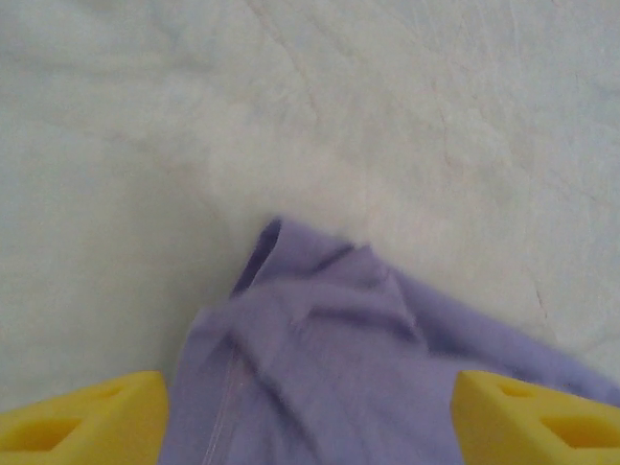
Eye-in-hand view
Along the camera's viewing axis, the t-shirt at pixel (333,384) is 6.5 inches out.
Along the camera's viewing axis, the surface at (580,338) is 8.7 inches out.
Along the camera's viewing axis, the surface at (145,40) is 5.2 inches out.
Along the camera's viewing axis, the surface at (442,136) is 6.9 inches out.
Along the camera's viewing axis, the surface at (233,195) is 5.9 inches out.
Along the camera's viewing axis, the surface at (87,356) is 5.5 inches out.
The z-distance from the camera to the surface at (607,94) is 7.9 inches.
